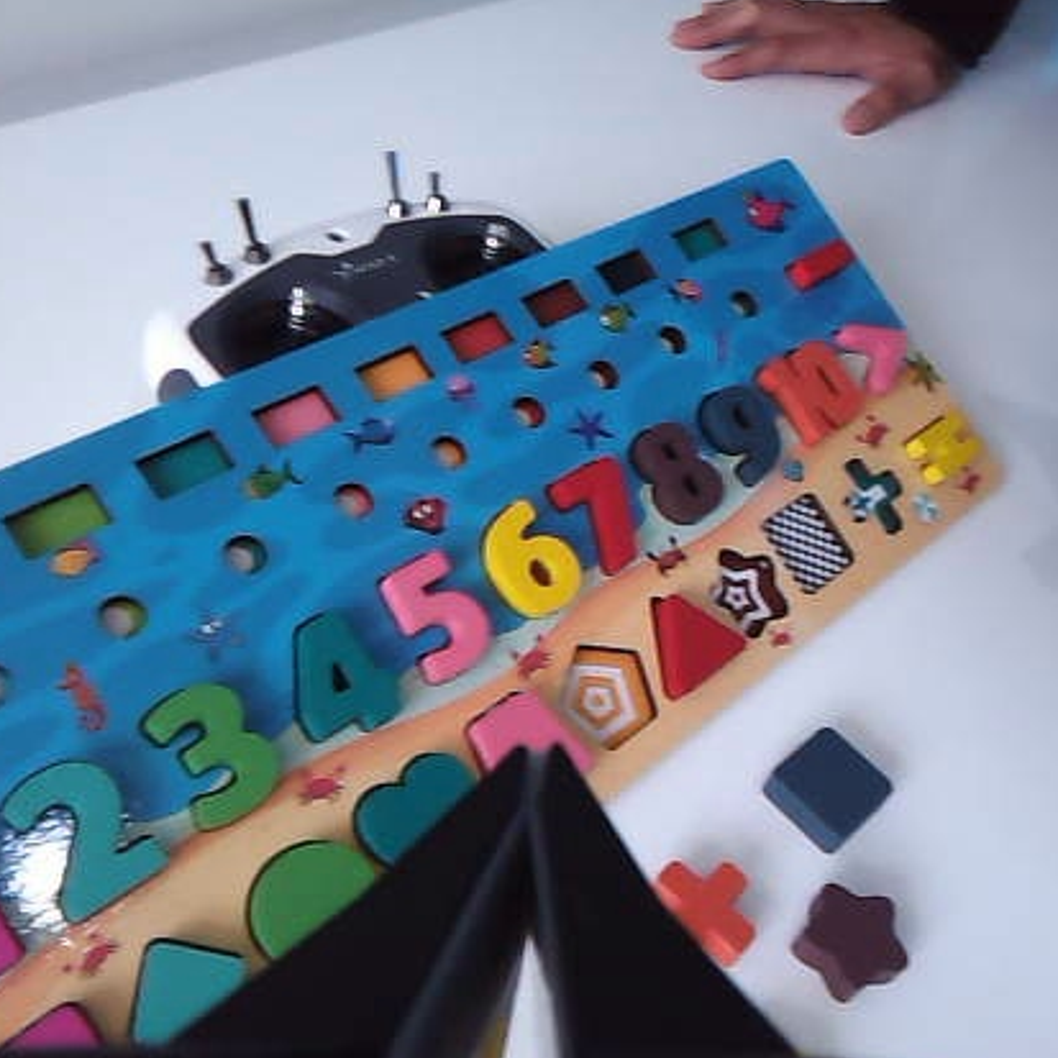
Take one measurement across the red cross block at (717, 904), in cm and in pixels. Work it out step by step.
Physical size ≈ 3.4 cm
Opposite edges: (673, 860), (751, 938)
Apparent size = √((751 − 673)² + (938 − 860)²) = 110 px
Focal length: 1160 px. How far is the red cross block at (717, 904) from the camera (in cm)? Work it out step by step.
Depth = focal length × physical size ÷ apparent size = 1160 × 3.4 ÷ 110 = 35.9 cm
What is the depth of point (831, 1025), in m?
0.363
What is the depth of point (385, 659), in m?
0.366
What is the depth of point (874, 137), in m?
0.718
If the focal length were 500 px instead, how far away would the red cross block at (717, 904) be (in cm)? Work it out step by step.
Depth = focal length × physical size ÷ apparent size = 500 × 3.4 ÷ 110 = 15.5 cm
